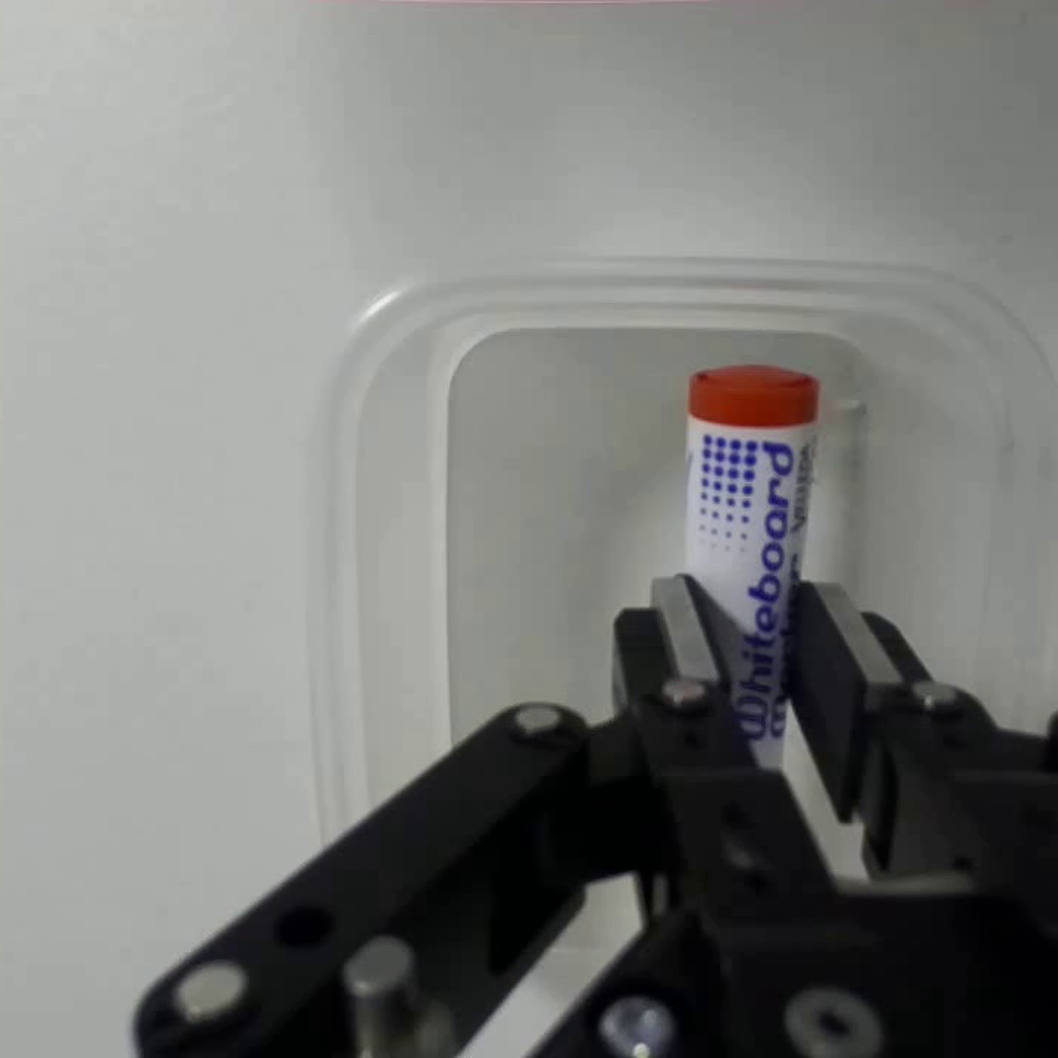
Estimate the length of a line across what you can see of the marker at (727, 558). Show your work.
Physical span ≈ 1.7 cm
Opposite edges: (686, 555), (797, 565)
Span in pixels = √((797 − 686)² + (565 − 555)²) = 111 px
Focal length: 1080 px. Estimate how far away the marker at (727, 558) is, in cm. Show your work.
Depth = focal length × physical span ÷ span in pixels = 1080 × 1.7 ÷ 111 = 16.5 cm
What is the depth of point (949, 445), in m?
0.215
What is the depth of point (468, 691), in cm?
23.1
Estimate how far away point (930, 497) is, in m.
0.218
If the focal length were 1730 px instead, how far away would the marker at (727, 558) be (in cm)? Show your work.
Depth = focal length × physical span ÷ span in pixels = 1730 × 1.7 ÷ 111 = 26.5 cm
